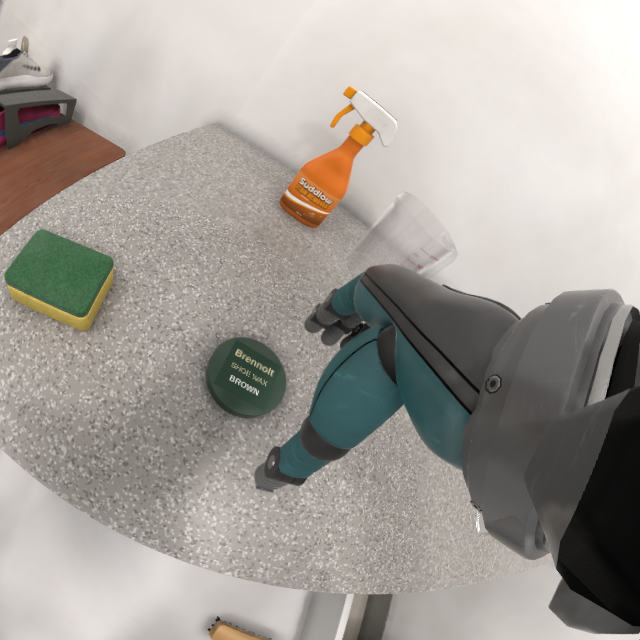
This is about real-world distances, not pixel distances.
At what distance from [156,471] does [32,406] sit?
11.5cm

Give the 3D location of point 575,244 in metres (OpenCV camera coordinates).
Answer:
(0.592, -0.175, 0.464)

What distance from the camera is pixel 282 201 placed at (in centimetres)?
43.5

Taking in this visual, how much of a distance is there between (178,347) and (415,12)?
0.613m

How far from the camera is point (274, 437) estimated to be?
25.1cm

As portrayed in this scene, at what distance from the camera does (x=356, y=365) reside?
0.090 m

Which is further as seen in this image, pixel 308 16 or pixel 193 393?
pixel 308 16

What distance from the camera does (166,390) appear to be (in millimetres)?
215

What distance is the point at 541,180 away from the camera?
407mm

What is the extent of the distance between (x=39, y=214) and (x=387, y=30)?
1.889ft

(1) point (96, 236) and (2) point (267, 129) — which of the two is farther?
(2) point (267, 129)

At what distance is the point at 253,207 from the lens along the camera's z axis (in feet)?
1.328

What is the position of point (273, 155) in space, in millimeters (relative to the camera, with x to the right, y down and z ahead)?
(-96, -339, 522)

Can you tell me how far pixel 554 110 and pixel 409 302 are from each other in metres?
0.596

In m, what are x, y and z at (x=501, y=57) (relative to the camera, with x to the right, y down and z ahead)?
(0.313, -0.453, 0.274)

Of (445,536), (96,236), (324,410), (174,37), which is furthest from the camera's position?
(174,37)

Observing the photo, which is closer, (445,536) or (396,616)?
(445,536)

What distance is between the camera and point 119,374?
0.195 m

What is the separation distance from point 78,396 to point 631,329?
0.946 feet

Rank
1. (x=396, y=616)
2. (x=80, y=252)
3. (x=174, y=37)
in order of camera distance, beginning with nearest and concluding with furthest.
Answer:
(x=80, y=252) < (x=174, y=37) < (x=396, y=616)

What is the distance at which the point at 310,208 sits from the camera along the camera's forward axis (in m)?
0.427

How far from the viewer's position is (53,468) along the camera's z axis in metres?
0.125

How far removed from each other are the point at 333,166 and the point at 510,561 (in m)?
0.784
